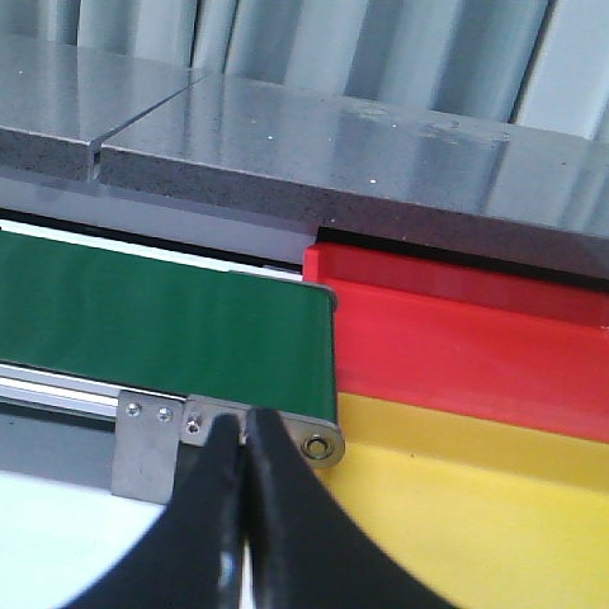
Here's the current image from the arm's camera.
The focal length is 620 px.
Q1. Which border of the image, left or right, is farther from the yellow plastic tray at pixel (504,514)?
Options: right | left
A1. left

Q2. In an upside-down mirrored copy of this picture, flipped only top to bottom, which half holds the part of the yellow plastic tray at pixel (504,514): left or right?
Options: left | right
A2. right

